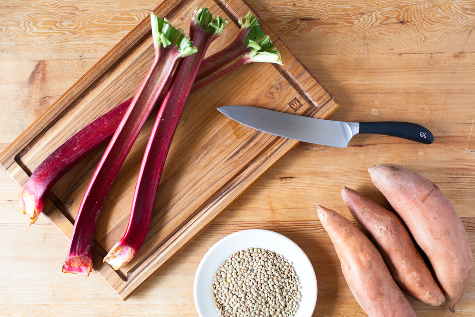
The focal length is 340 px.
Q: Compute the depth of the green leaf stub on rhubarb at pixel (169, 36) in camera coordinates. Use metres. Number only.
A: 0.454
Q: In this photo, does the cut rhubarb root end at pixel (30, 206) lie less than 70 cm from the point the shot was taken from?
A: Yes.
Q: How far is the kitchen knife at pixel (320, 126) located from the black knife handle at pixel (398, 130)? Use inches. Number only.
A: 4.8
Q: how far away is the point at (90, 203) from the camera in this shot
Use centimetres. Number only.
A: 50.6
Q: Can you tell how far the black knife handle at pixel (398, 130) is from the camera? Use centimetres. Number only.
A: 53.1
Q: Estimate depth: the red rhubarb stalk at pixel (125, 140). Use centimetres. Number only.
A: 50.1
